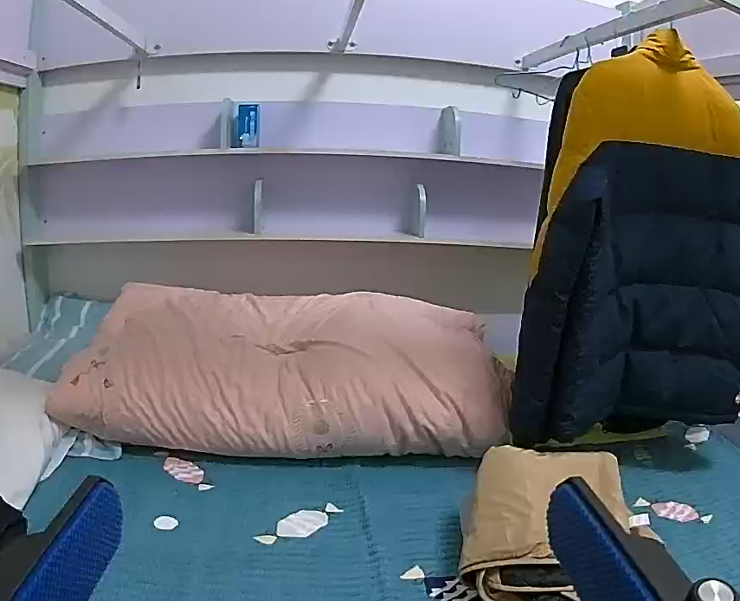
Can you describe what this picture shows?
A bed with a teal patterned sheet holds bedding and a folded tan item, with mostly empty shelves behind it and a puffer jacket hanging on the right.
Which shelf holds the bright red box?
The box is blue, not red; it's on the upper shelf.
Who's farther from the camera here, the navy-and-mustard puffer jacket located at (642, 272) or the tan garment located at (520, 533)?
the navy-and-mustard puffer jacket
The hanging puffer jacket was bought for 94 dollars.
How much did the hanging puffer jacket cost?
94 dollars
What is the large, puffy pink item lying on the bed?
A folded duvet
